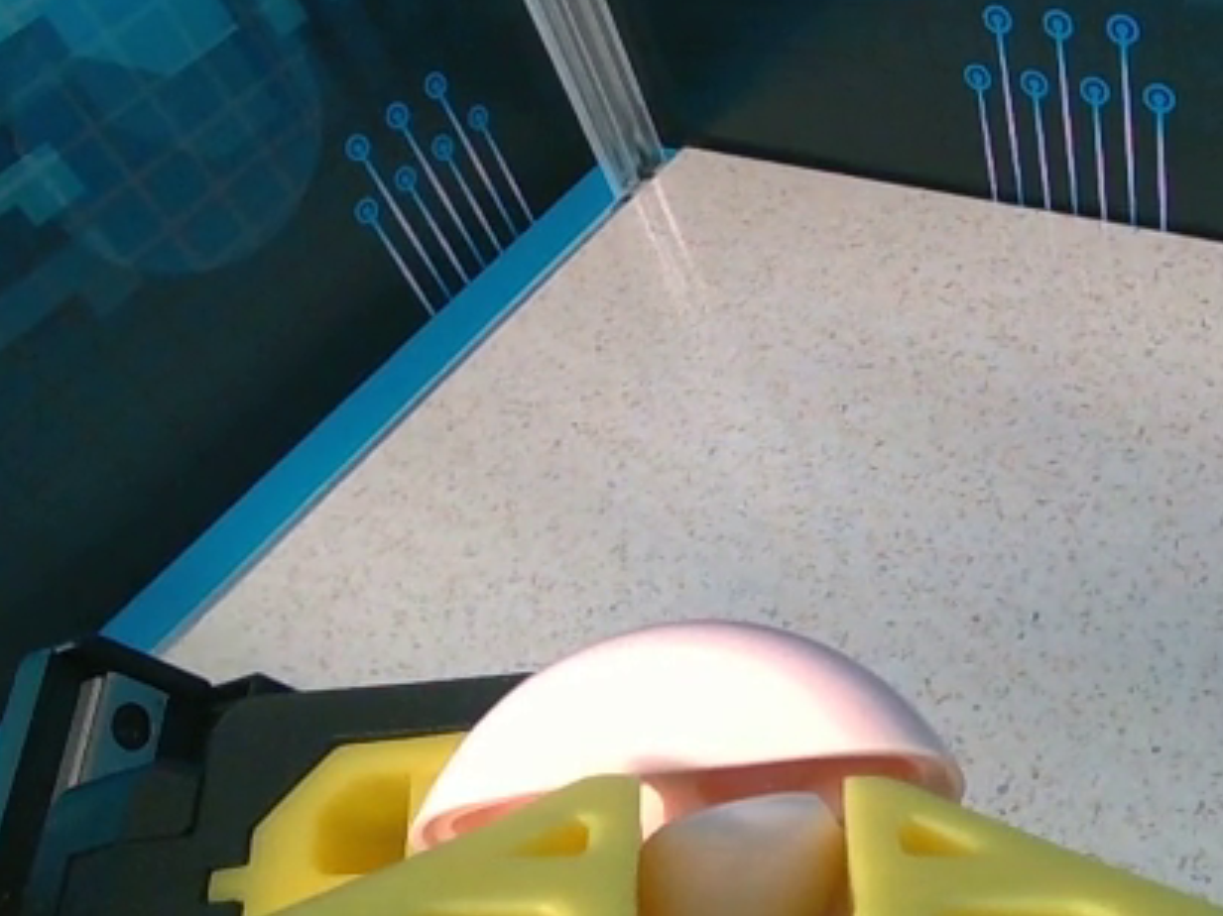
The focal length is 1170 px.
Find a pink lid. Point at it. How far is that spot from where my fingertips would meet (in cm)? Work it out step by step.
Where the fingertips would meet: pixel (744, 843), depth ≈ 9.3 cm
Pink lid: pixel (712, 712), depth ≈ 9.4 cm
Ahead = object depth − fingertip depth = 9.4 − 9.3 = 0.1 cm
Right of the fingertips ≈ -0.3 cm
Down from the fingertips ≈ -1.0 cm
Total distance = √(ahead² + right² + down²) = √(0.1² + (-0.3)² + (-1.0)²) = 1.0 cm
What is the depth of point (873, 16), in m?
0.707
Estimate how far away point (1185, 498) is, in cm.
54.4
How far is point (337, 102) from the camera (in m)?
0.754
